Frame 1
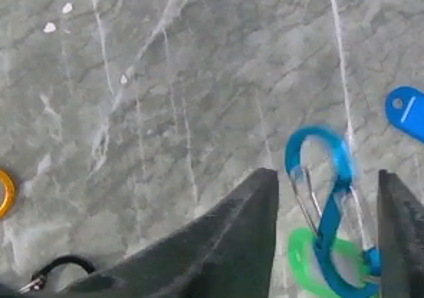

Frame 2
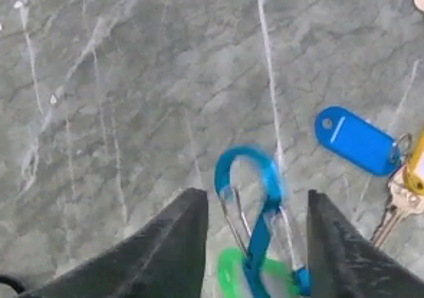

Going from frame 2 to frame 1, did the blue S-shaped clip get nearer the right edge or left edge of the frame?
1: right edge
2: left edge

1

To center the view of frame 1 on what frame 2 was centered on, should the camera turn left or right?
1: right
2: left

1

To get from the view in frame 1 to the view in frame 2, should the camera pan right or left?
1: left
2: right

2

